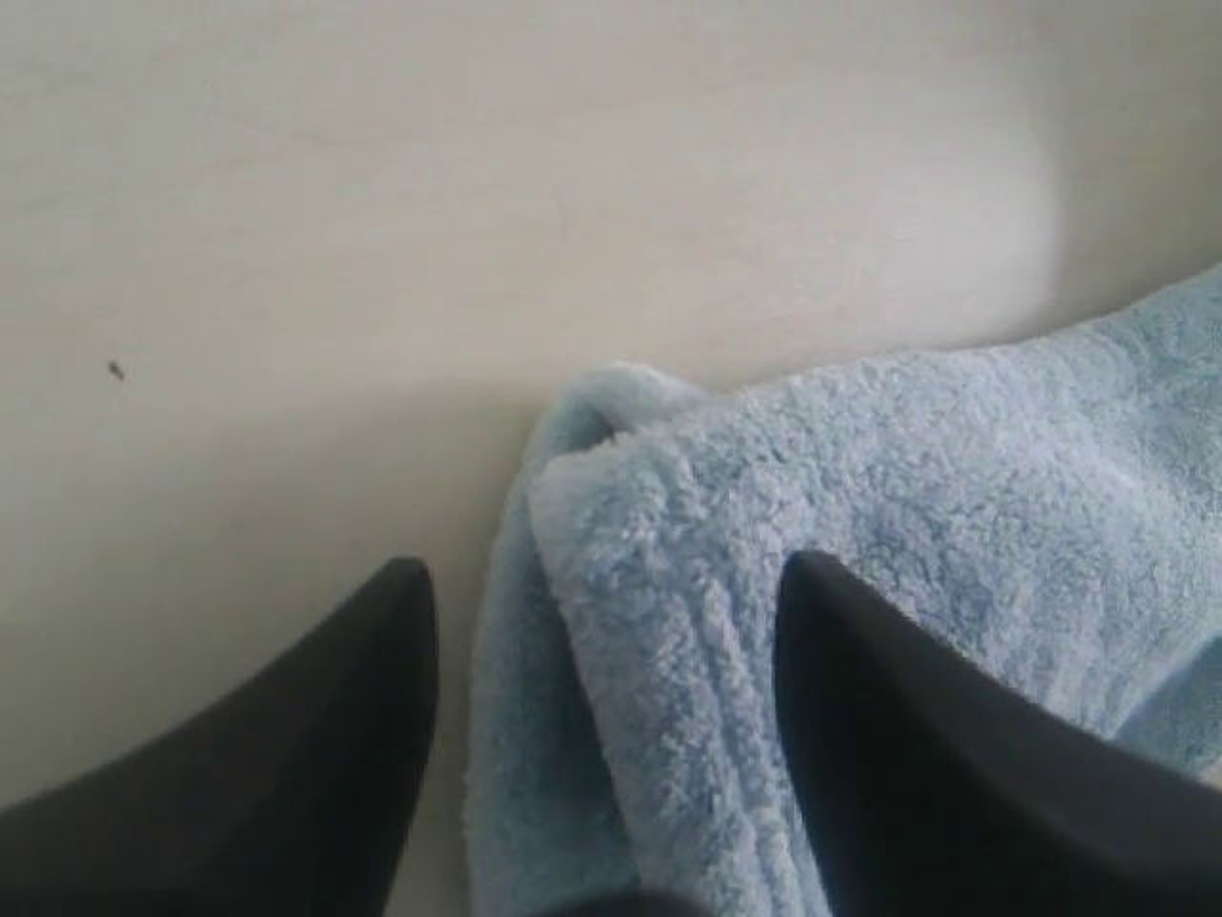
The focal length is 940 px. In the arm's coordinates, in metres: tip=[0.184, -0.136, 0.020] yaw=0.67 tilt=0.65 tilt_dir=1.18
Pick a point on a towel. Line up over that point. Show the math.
Towel: at (1024, 491)
Spot straight below the gripper: (621, 665)
Offset right in the picture ~ 0.075 m
Offset up in the picture ~ 0.017 m
Picture right, in the arm's axes = (cos(yaw), sin(yaw)) = (cos(0.67), sin(0.67)) = (0.784, 0.621)
Picture up, in the arm's axes = (-sin(yaw), cos(yaw)) = (-0.621, 0.784)
Move = offset right * picture right + offset up * picture up = 0.075 * (0.784, 0.621) + 0.017 * (-0.621, 0.784) = (0.048, 0.060) m
Goal = tip + move = (0.184, -0.136) + (0.048, 0.060) = (0.232, -0.076) m
Length of the move = sqrt(0.048**2 + 0.060**2) = 0.077 m
Lined up already (within 0.02 m)? 0.077 >= 0.02, so no
